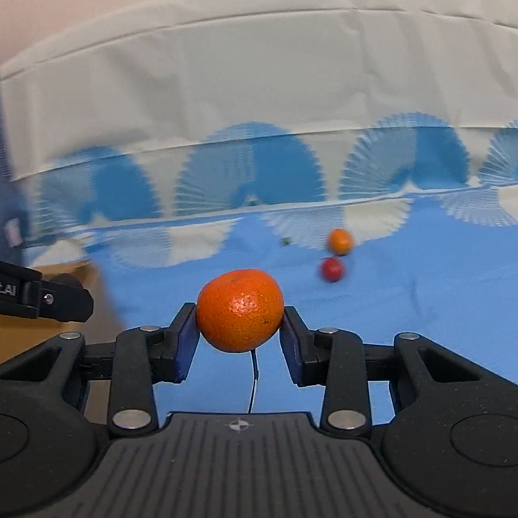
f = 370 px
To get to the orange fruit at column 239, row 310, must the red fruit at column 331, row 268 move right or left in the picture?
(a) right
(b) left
b
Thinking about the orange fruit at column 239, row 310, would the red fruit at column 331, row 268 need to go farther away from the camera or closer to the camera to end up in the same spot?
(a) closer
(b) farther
a
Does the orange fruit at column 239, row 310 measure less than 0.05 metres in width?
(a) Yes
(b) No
a
